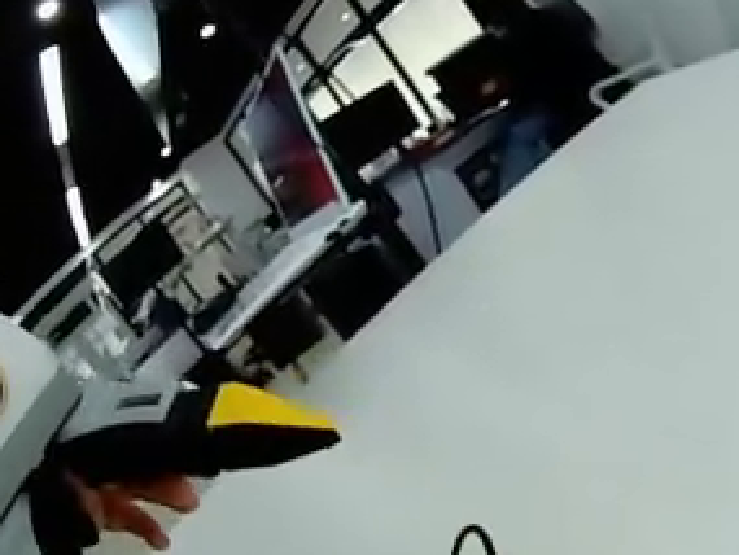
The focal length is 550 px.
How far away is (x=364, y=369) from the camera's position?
539 millimetres

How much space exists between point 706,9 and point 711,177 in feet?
5.86

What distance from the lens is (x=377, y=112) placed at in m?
2.69

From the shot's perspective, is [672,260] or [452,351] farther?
[452,351]

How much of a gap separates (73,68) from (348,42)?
206.7 cm

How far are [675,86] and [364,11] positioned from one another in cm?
341.9

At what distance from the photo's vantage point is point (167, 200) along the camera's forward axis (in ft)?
15.76

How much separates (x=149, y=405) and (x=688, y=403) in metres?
0.24

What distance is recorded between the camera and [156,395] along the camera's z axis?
20.6cm

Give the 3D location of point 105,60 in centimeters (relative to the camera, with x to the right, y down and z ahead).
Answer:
(-183.2, -144.3, 317.4)

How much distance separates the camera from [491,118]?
205.8 cm

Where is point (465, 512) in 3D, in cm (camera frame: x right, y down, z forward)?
(4.6, 12.2, 26.3)

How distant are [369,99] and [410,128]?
26.3cm

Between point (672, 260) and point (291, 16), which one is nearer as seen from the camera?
point (672, 260)

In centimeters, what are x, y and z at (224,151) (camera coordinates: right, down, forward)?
(-139.6, -117.7, 496.2)

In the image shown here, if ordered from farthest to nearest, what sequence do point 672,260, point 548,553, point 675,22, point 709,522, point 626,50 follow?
point 626,50, point 675,22, point 672,260, point 548,553, point 709,522

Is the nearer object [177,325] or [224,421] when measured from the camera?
[224,421]

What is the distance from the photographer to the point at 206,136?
4.96 metres

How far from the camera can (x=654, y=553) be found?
167 mm

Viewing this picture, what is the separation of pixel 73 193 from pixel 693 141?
4.73 meters

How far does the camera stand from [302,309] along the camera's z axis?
3.17 meters

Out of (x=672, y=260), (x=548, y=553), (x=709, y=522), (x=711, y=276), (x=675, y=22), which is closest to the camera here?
(x=709, y=522)

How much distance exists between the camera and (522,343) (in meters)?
0.38
